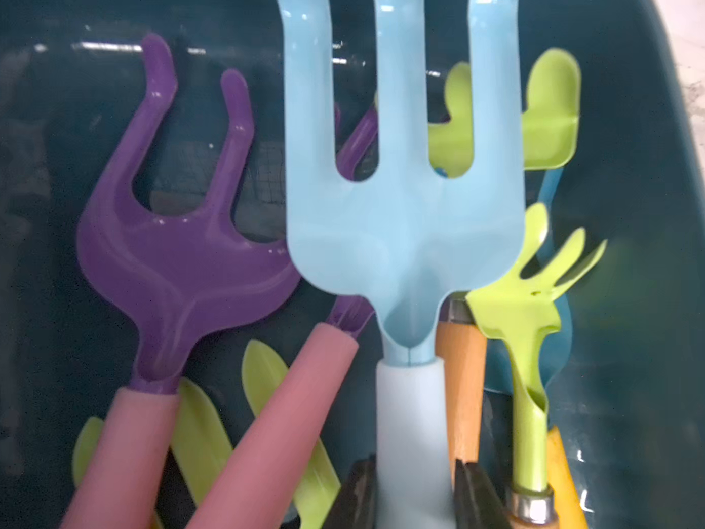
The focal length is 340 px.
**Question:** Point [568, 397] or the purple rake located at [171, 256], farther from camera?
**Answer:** Point [568, 397]

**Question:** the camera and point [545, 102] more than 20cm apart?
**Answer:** No

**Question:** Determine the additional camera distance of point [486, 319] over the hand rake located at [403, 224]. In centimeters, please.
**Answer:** 2.6cm

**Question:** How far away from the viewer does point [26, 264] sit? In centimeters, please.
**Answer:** 12.7cm

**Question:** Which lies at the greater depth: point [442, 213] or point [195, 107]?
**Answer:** Point [195, 107]

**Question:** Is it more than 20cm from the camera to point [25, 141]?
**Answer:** No

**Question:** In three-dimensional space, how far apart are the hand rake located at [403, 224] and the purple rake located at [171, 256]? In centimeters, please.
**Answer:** 8.2cm

